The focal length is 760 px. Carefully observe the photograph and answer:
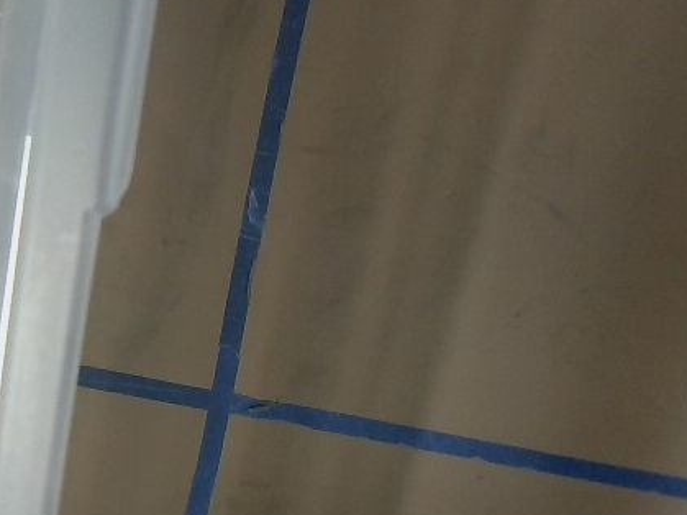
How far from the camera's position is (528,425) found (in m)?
0.358

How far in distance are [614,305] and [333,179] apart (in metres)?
0.140

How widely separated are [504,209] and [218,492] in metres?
0.185

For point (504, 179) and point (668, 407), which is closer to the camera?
point (504, 179)

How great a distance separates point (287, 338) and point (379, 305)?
0.145ft

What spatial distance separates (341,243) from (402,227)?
2.8cm

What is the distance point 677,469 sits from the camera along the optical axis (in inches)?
14.41

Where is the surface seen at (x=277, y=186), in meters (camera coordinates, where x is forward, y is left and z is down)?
(0.332, 0.029, -0.031)

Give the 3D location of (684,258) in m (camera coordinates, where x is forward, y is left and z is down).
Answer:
(0.350, -0.153, 0.000)

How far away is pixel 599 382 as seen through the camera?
35.7 centimetres

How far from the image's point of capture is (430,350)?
34.8 centimetres

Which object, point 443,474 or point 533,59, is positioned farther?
point 443,474

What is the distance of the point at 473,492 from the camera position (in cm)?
36.1

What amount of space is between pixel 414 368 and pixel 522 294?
5.9cm

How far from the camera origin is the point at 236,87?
1.063ft

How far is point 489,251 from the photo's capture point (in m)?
0.343

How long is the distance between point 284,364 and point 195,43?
146mm

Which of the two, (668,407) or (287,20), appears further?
(668,407)

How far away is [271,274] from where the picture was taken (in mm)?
337

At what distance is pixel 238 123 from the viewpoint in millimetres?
326

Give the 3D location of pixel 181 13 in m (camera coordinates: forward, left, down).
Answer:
(0.317, 0.068, -0.102)
